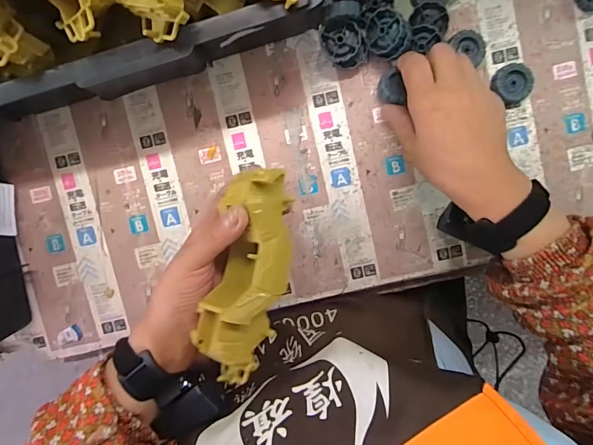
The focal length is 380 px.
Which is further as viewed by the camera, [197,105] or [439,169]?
[197,105]

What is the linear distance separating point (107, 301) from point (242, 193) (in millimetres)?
235

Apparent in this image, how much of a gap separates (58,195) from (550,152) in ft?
1.744

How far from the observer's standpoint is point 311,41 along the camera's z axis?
15.80 inches

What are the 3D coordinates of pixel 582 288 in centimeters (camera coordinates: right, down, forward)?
(21.9, 5.1, 29.4)

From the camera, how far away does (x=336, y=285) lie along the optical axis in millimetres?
424

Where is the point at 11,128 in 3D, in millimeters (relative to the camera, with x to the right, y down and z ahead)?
(-307, -101, 413)

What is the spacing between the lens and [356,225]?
41.8 cm

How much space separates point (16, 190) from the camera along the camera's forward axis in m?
0.418

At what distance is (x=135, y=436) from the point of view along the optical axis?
32.9 cm

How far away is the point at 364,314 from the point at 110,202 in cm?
30.0

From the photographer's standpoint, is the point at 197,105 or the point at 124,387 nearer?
the point at 124,387

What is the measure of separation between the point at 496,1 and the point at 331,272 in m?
0.329

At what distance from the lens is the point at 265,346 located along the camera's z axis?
0.388m

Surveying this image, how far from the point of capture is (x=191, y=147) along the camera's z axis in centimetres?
41.4

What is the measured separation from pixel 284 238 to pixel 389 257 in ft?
0.509

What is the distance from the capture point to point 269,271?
311 mm

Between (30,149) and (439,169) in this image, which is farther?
(30,149)

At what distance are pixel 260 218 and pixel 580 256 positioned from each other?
251 mm

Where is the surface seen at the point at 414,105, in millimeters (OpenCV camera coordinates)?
(103, -102, 334)

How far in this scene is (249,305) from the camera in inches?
11.73
